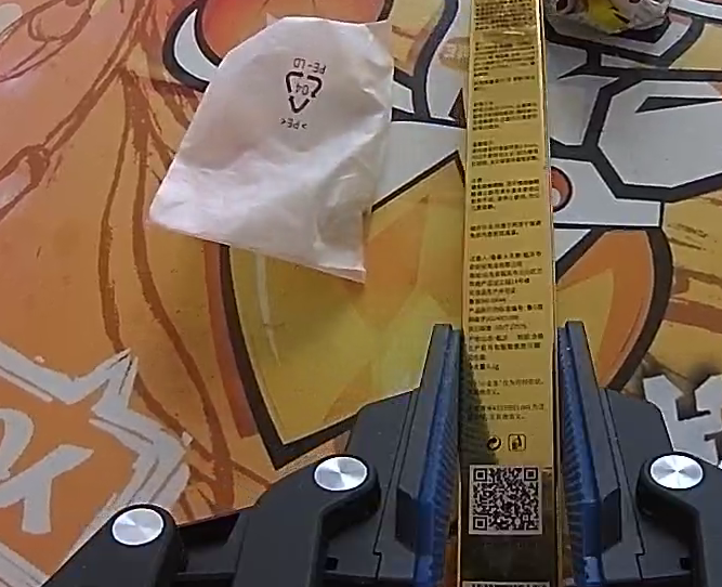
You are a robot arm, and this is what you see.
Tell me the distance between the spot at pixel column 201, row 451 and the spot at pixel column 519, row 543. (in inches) Estimated: 3 inches.
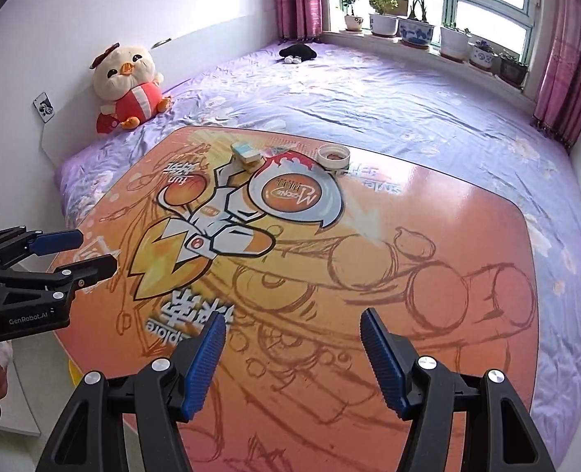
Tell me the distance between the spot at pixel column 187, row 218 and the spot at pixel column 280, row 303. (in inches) Estimated: 6 inches.
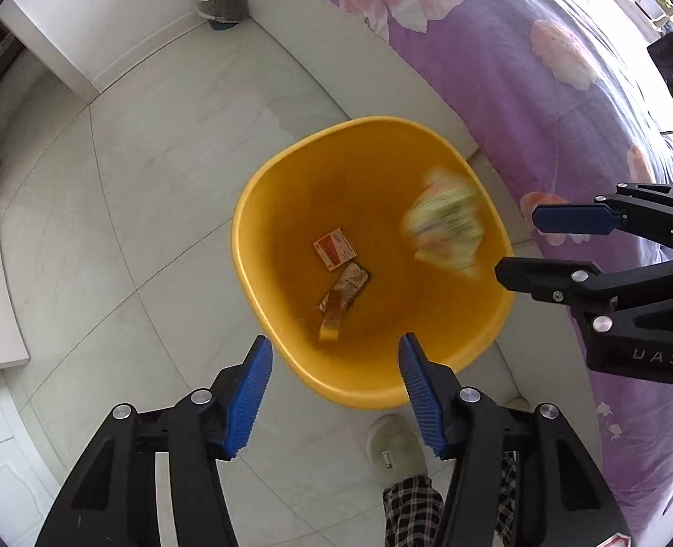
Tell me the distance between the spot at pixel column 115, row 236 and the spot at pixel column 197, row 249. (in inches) Estimated: 11 inches.
